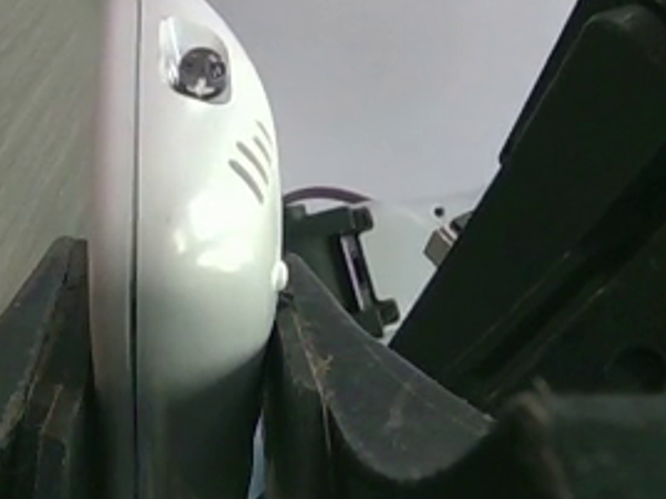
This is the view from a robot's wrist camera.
[INFO] pixel x=662, y=284 distance from viewpoint: 159 millimeters.
[INFO] pixel x=644, y=23 distance from lens: 158 millimeters.
[INFO] closer: pixel x=13, y=45 or pixel x=475, y=239: Pixel x=475, y=239.
[INFO] distance from camera to pixel x=374, y=21: 747 millimeters.
[INFO] lens-to-pixel x=28, y=160 distance: 498 millimeters.
[INFO] pixel x=331, y=107 range from camera: 783 millimeters.
[INFO] pixel x=374, y=21 / pixel x=475, y=239 distance: 599 millimeters.
